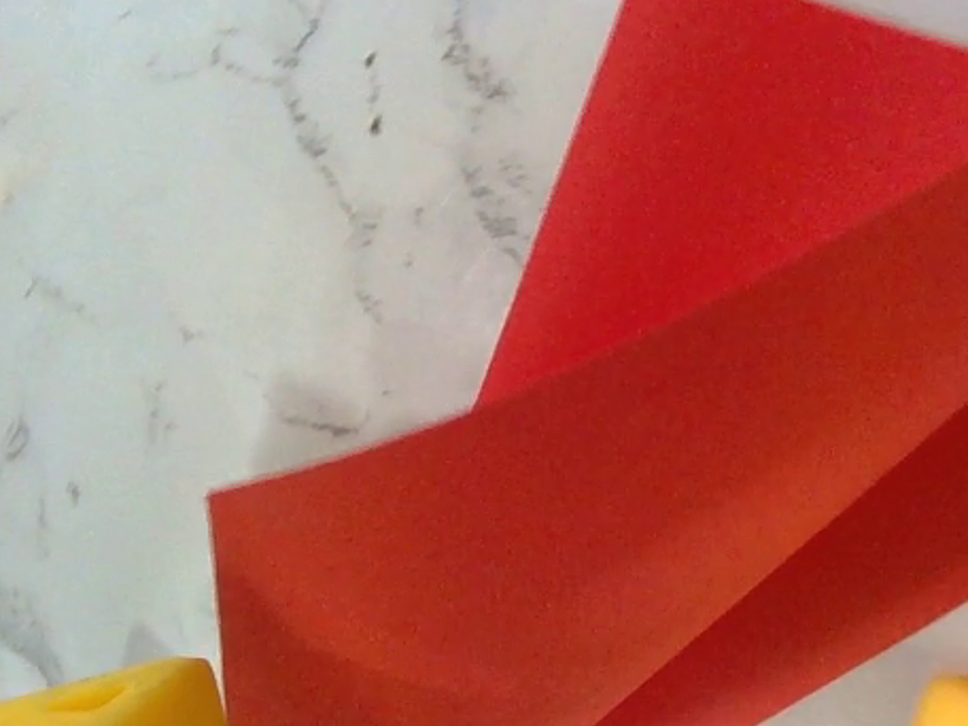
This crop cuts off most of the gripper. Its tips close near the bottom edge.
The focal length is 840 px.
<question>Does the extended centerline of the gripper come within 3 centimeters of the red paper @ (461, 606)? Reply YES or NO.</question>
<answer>YES</answer>
